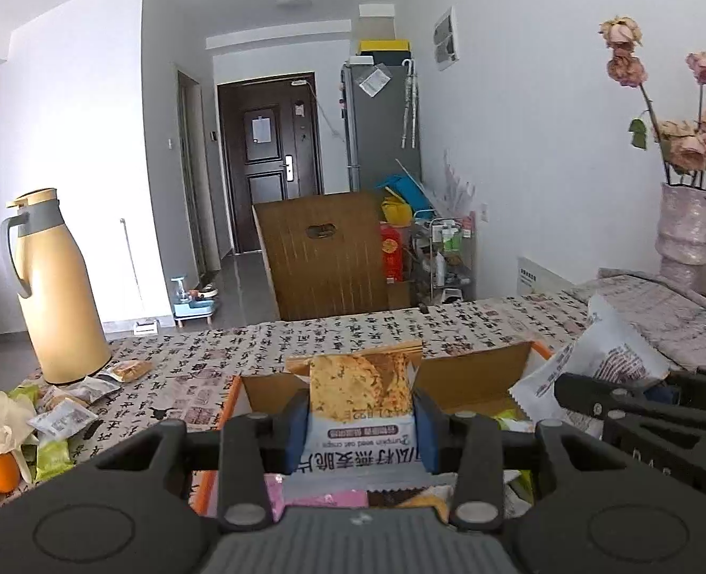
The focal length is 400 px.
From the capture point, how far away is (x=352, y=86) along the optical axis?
2776 mm

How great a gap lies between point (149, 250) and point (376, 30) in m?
2.792

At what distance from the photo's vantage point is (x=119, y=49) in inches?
80.94

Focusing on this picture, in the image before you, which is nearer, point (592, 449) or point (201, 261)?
point (592, 449)

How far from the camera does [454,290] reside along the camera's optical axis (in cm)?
216.4

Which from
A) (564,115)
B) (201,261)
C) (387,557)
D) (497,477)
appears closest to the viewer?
(387,557)

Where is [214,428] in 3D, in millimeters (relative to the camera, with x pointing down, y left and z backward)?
(161, 161, -417)

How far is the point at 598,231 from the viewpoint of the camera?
1043 mm

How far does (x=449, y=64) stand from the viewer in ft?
6.677

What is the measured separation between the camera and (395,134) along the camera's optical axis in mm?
2924

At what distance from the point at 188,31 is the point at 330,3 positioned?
1439mm

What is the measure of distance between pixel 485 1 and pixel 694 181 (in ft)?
4.749

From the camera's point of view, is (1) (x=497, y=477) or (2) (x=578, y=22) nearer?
(1) (x=497, y=477)

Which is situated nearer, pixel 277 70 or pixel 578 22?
pixel 578 22

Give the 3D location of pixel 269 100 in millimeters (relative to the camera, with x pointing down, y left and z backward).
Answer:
(-2218, 998, -4284)

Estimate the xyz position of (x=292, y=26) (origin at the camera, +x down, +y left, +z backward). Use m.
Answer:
(-2.947, 0.696, -3.761)

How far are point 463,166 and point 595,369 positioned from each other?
2.143m

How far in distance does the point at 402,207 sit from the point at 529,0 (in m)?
1.691

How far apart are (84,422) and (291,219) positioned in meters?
0.888

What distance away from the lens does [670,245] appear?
0.589 m

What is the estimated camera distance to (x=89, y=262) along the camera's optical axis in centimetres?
247.9

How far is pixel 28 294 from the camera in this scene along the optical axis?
45.7cm

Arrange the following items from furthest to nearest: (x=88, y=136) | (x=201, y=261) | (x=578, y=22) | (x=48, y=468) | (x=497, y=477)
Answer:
(x=201, y=261) → (x=88, y=136) → (x=578, y=22) → (x=48, y=468) → (x=497, y=477)
